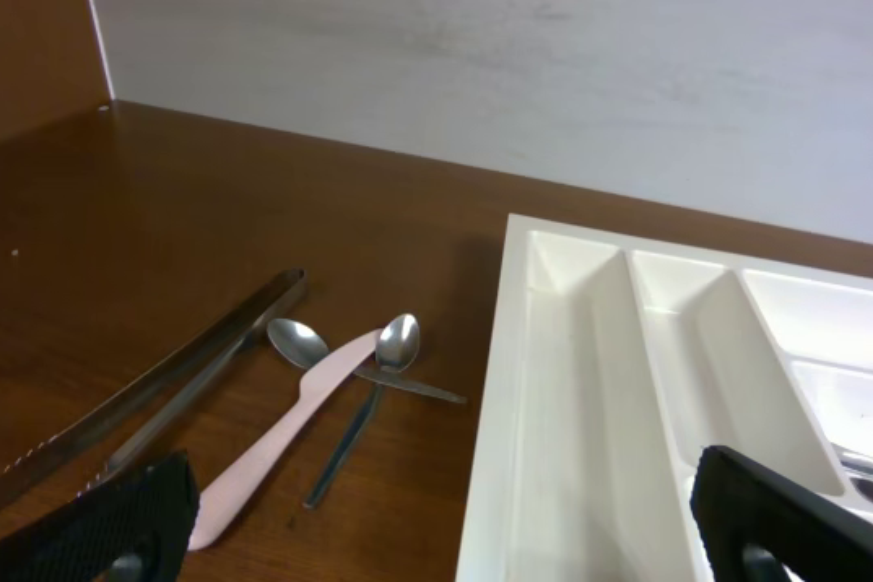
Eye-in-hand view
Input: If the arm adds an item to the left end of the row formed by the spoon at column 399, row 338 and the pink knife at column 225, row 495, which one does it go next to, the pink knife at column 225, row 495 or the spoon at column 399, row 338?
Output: The pink knife
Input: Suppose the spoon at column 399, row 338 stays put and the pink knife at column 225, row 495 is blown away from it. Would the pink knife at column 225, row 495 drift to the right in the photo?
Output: No
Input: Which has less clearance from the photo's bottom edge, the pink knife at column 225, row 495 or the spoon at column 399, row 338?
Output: The pink knife
